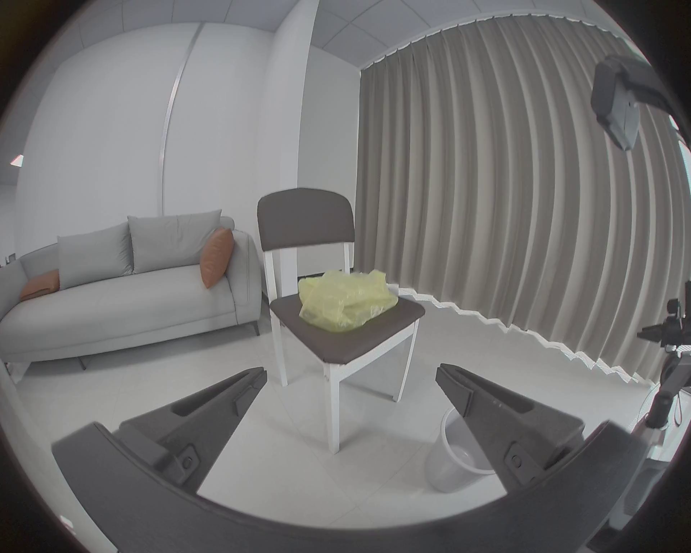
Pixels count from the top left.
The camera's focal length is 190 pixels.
Q: Give me the depth of the surface at x=501, y=201.
A: 1.08 m
Q: Check whether the surface at x=197, y=316 lies at a greater depth than the surface at x=216, y=158. Write 1 for yes and 0 for no.
A: 0
Q: Where along the depth axis is the surface at x=337, y=253, counting from the camera?
A: 2.24 m
Q: Which is the closer of the two, the surface at x=443, y=179 or the surface at x=291, y=117?
A: the surface at x=291, y=117
Q: How far is the surface at x=498, y=304 from me, looking through this camera?
A: 1.23 m
Q: Roughly how far is the surface at x=291, y=117 from the surface at x=443, y=179 in the actual scene?
A: 1.34 m
